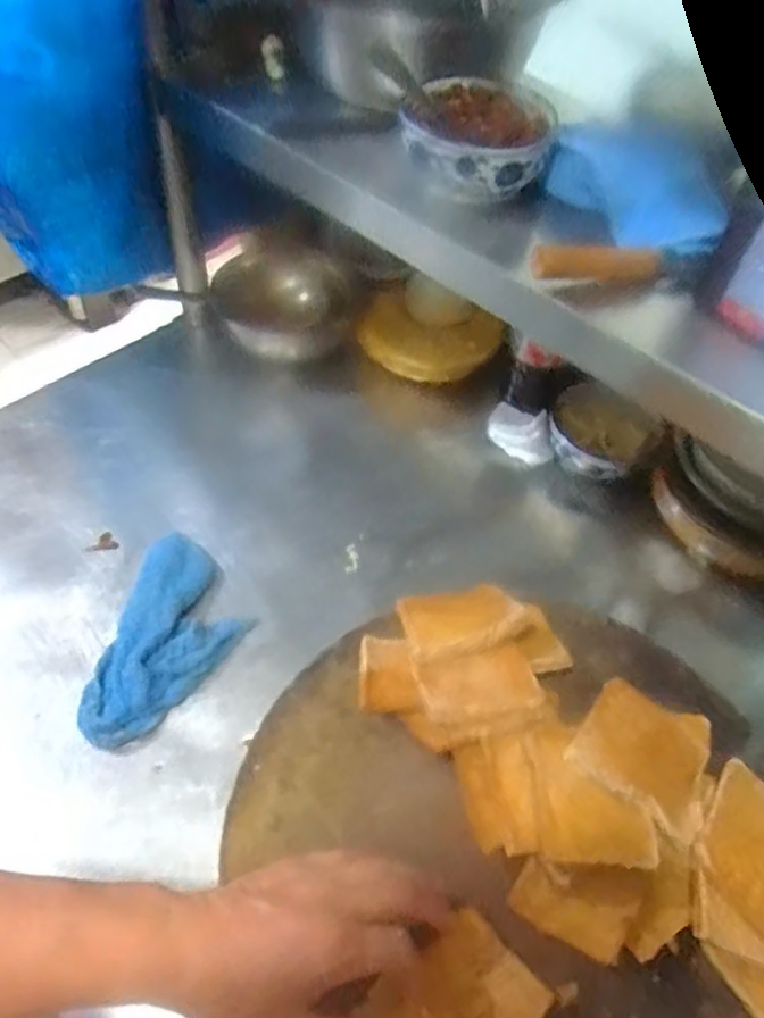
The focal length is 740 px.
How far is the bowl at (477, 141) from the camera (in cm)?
58.3
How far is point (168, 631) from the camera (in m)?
0.660
